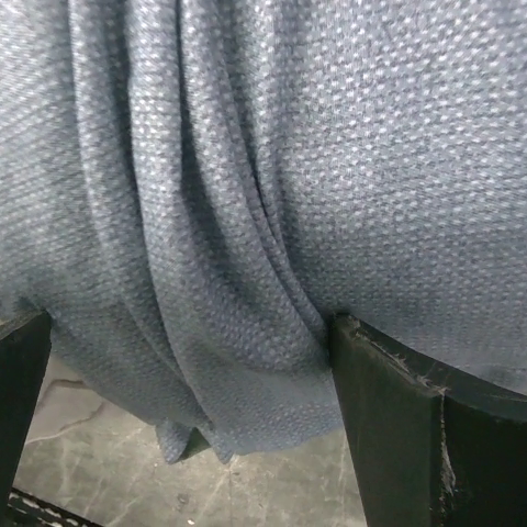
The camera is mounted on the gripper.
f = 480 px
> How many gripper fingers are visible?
Two gripper fingers are visible.
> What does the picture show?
A close-up of bunched grey-blue woven fabric between two worn black gripper fingers, with a grey, marked surface below.
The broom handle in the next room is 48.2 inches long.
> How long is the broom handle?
The broom handle is 48.2 inches long.
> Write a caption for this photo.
Folds of textured grey-blue fabric hang between dark gripper fingers.
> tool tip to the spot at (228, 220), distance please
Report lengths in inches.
Roughly 2.0 inches
